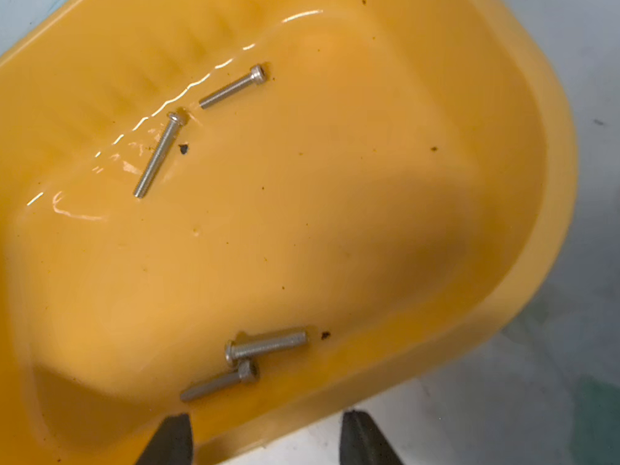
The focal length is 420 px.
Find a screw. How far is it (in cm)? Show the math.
Location: (255, 78)
Edges: (199, 101), (264, 71)
Size in pixels = sqrt((264 - 199)^2 + (101 - 71)^2) = 72 px
Actual size: about 3.5 cm
Depth = focal length * actual size / size in pixels = 420 * 3.5 / 72 = 20.4 cm
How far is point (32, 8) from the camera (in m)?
0.30
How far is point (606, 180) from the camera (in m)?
0.14
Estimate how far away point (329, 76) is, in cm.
18.6
